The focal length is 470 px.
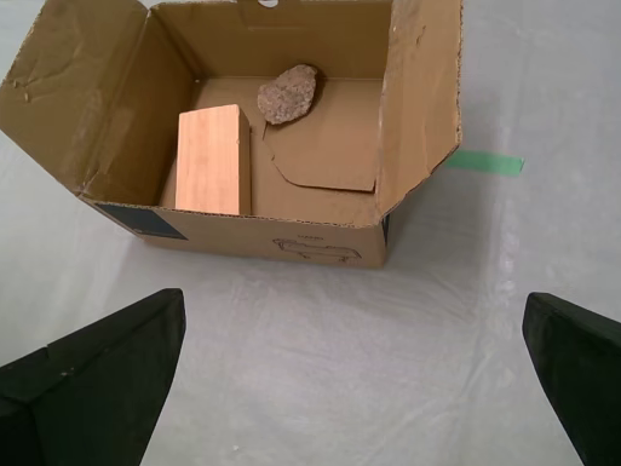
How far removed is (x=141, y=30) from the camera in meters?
0.41

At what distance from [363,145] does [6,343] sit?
377 millimetres

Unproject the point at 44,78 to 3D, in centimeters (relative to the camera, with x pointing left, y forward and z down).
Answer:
(19.4, 33.8, -11.3)

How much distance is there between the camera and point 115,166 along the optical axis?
395mm

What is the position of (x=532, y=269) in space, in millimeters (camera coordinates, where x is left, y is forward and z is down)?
(-174, 369, 28)

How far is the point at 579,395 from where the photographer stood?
88mm

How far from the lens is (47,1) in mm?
337

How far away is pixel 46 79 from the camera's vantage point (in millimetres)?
340

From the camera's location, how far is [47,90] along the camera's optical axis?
34.1cm

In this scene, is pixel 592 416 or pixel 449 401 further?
pixel 449 401

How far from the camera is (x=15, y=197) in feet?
1.63

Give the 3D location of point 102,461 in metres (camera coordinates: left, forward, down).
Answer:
(0.033, 0.075, 0.036)

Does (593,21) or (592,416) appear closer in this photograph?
(592,416)

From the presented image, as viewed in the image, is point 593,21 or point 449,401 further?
point 593,21

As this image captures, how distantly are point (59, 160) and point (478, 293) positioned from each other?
33.5 cm

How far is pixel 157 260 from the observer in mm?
436

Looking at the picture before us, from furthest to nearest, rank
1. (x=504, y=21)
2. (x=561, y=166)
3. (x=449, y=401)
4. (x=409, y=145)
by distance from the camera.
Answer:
(x=504, y=21) → (x=561, y=166) → (x=449, y=401) → (x=409, y=145)

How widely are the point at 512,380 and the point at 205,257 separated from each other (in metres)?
0.27

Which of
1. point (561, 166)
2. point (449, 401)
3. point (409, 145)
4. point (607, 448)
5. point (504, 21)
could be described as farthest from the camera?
point (504, 21)

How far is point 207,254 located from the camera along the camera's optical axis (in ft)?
1.41

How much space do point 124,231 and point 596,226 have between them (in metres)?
0.42

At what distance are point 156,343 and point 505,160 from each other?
0.38 m

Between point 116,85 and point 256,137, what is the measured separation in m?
0.13
